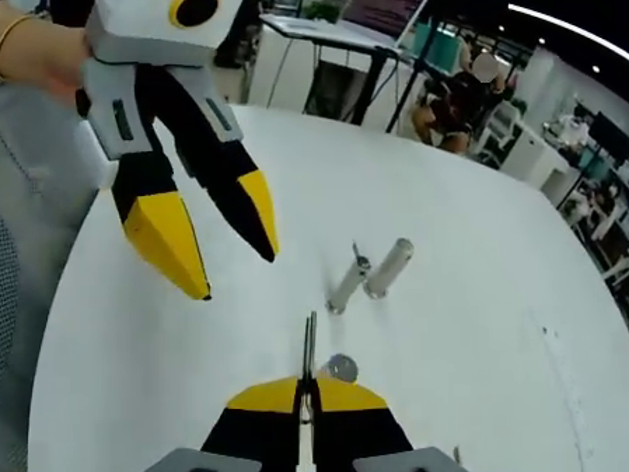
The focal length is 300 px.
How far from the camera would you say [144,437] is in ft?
0.441

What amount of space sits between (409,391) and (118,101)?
280mm

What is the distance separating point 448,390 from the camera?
8.88 inches

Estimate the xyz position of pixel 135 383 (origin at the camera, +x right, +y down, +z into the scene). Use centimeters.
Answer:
(-12.2, 10.1, 15.8)

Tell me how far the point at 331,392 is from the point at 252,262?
0.184 meters

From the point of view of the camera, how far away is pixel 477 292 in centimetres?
33.3

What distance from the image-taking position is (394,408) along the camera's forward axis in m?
0.203

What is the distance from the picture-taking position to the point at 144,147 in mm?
106

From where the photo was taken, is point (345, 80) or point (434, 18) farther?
point (345, 80)

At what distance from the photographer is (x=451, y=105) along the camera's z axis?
1971mm

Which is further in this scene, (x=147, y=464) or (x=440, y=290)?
(x=440, y=290)

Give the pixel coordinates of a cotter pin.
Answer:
(311, 350)

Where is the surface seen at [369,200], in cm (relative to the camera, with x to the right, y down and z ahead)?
(7.4, -4.7, 39.4)

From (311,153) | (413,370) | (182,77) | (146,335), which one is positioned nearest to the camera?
(182,77)

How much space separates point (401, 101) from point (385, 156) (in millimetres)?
1456

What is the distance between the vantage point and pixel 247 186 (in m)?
0.146

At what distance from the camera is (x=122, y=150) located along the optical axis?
0.323 ft

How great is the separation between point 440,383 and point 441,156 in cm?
54.6
